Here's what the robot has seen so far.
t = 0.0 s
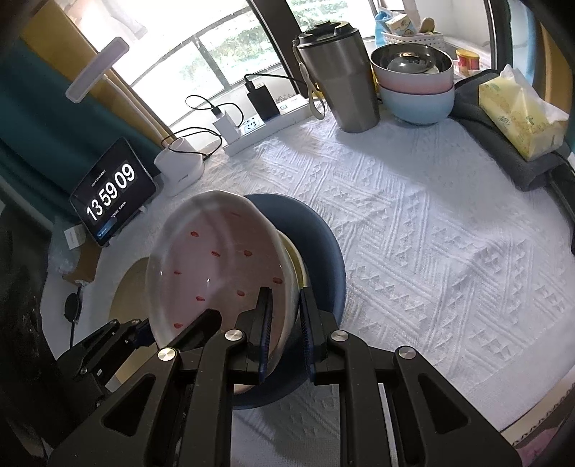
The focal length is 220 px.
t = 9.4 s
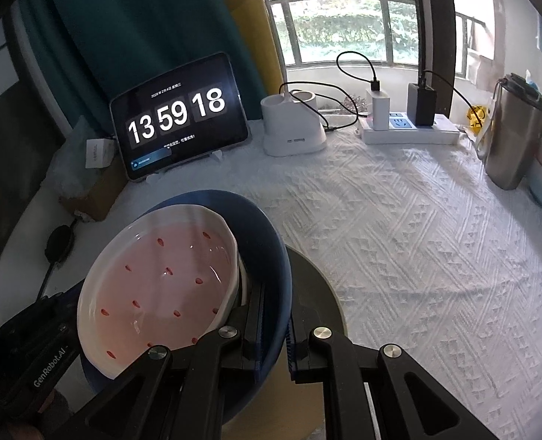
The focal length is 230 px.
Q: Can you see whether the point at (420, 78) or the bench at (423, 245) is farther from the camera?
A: The point at (420, 78) is deeper.
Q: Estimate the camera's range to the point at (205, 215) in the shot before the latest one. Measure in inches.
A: Roughly 5.7 in from the viewpoint.
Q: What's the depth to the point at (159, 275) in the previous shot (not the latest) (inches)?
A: Somewhere near 5.5 in.
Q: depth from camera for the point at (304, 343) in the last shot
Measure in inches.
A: Maybe 2.9 in.
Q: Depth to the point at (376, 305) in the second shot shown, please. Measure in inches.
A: Roughly 7.0 in.
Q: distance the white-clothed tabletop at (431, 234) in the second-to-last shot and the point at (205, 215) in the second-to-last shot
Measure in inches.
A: 7.9 in
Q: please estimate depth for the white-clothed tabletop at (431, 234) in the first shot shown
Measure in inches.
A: That's 7.1 in.
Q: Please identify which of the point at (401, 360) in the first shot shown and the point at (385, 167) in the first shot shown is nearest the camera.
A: Should be the point at (401, 360) in the first shot shown.
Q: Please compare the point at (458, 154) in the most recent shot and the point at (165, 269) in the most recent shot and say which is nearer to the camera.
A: That's the point at (165, 269) in the most recent shot.
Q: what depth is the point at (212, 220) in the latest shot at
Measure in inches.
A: The camera is 5.5 in from the point at (212, 220) in the latest shot.
